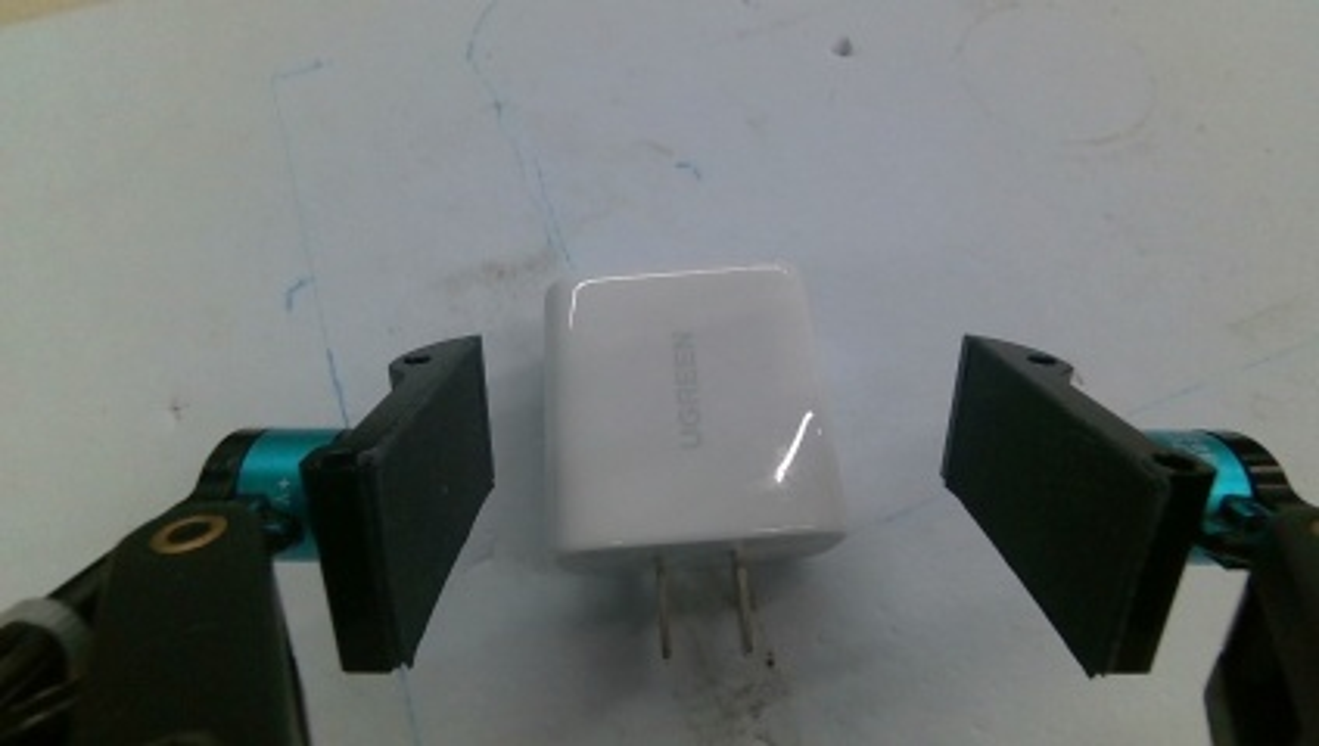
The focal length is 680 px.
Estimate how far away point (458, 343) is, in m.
0.10
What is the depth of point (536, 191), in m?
0.16
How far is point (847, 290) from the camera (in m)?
0.15
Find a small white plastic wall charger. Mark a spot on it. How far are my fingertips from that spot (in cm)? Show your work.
Where the fingertips would meet: pixel (720, 384), depth ≈ 11.2 cm
Small white plastic wall charger: pixel (689, 446), depth ≈ 10.4 cm
Ahead = object depth - fingertip depth = 10.4 - 11.2 = -0.8 cm
Right of the fingertips ≈ -0.5 cm
Down from the fingertips ≈ 0.9 cm
Total distance = sqrt(ahead^2 + right^2 + down^2) = sqrt((-0.8)^2 + (-0.5)^2 + 0.9^2) = 1.3 cm
